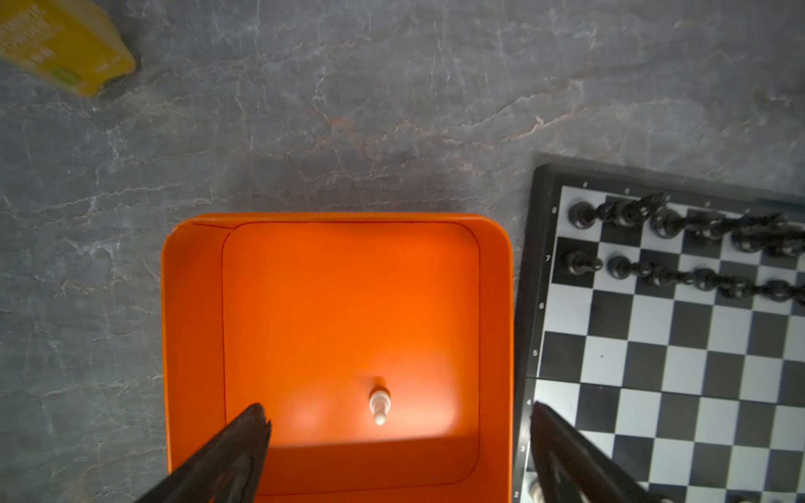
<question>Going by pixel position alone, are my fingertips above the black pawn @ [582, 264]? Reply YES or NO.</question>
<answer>NO.</answer>
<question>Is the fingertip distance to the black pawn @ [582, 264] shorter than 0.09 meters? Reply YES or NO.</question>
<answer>NO.</answer>
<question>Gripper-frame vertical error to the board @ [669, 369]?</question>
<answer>0.074 meters down.</answer>
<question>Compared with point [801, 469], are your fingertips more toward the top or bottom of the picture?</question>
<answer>Top.</answer>
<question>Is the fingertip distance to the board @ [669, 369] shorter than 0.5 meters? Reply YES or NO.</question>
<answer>YES.</answer>
